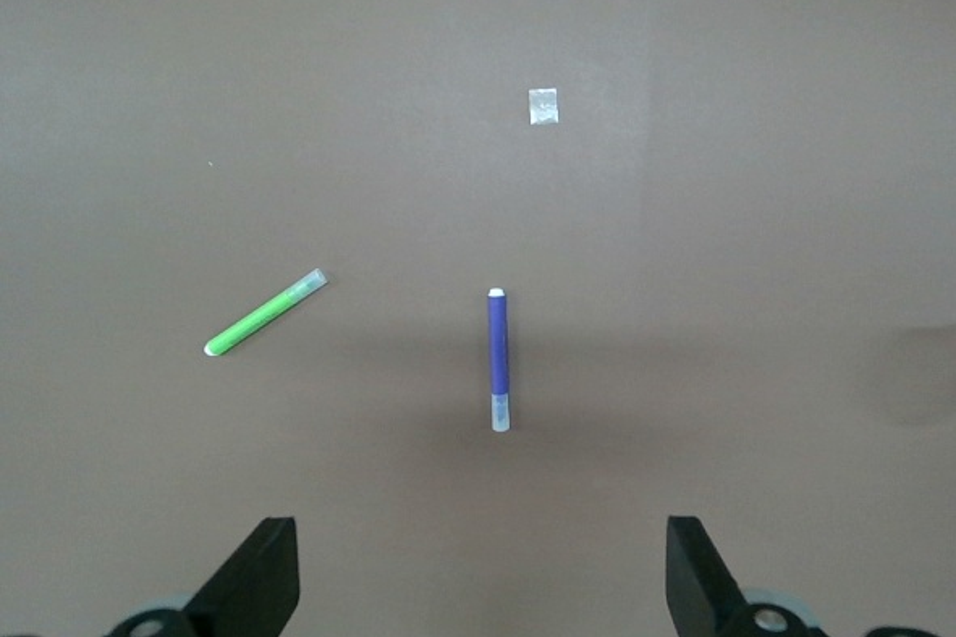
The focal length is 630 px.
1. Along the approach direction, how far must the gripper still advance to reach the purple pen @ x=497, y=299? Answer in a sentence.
The fingertips would draw even with the purple pen @ x=497, y=299 after a forward move of 40.1 cm.
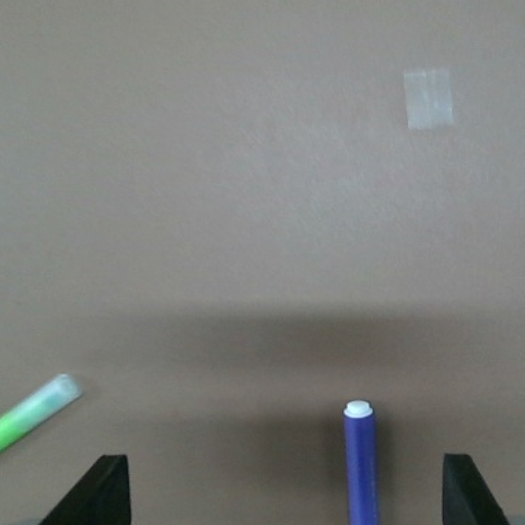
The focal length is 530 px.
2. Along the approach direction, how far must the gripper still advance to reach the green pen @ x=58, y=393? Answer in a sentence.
The fingertips would draw even with the green pen @ x=58, y=393 after a forward move of 12.8 cm.
